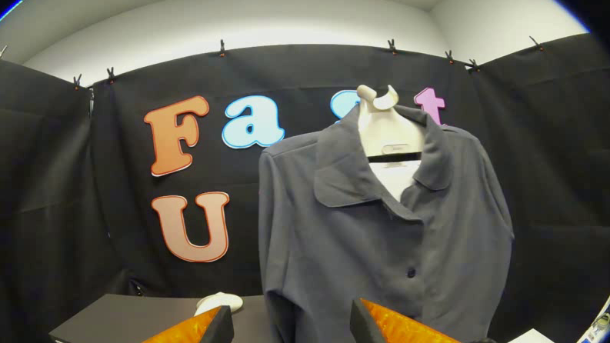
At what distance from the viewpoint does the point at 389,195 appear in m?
0.34

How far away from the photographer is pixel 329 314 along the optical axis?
12.28 inches

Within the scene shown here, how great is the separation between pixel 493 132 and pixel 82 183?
200.4 centimetres

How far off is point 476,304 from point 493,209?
0.663 feet

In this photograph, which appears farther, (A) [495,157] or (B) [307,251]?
(A) [495,157]

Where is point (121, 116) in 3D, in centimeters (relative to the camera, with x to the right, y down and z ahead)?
(-82.7, -33.0, 91.0)

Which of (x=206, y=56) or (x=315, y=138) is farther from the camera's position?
(x=206, y=56)

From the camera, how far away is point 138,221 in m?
0.93

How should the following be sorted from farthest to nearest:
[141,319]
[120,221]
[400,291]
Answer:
[120,221], [141,319], [400,291]

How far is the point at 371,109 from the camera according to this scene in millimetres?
401

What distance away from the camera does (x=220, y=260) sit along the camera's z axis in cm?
92.6

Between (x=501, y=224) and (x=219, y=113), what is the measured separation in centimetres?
100.9

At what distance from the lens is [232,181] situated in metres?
0.95

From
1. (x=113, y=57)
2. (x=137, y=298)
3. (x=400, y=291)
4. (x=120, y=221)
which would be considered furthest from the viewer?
(x=113, y=57)

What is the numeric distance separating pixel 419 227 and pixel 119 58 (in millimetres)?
1627

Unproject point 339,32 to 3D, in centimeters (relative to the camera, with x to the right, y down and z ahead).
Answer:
(19.4, -85.5, 113.5)

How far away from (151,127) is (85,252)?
678mm

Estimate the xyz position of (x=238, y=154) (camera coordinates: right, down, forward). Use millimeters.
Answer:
(-257, -79, 963)

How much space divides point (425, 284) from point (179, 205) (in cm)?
92.2

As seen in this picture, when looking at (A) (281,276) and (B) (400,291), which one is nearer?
(A) (281,276)

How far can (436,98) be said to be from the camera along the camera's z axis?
107.4 cm

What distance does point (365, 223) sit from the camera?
34.0 centimetres

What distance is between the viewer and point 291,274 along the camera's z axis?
0.981 feet
